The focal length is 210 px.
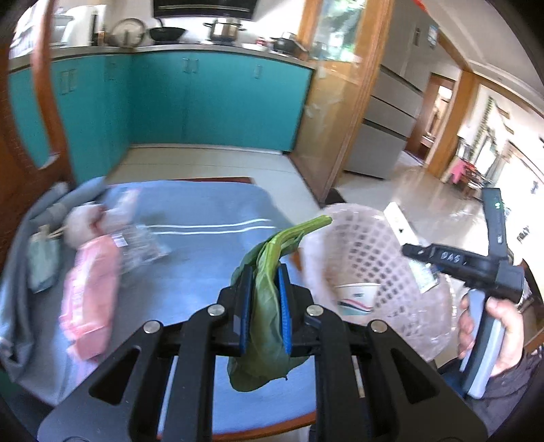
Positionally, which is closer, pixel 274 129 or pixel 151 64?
pixel 151 64

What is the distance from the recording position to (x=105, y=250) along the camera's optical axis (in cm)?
16.7

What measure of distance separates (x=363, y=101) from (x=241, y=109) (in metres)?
0.863

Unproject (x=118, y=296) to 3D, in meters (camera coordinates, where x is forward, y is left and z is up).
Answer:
(0.189, 0.170, -0.091)

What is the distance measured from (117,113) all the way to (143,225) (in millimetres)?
1177

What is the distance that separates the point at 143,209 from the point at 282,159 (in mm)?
1438

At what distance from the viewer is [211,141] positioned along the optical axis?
1.477m

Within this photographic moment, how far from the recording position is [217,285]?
23.1cm

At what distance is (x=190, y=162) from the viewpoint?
1323 millimetres

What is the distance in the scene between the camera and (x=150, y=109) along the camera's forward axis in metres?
1.178

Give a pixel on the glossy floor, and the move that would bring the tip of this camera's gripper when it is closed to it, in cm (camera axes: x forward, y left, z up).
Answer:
[424,201], offset (168.1, -180.6, 23.4)

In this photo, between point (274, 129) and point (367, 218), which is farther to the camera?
point (274, 129)

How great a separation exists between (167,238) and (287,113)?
145.7 cm

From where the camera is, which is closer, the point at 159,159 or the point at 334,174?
the point at 334,174

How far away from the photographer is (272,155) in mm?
1637

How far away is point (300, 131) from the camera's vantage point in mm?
1509

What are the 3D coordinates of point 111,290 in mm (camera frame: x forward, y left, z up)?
(174, 167, -79)

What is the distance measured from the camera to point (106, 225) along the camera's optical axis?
22.7 cm
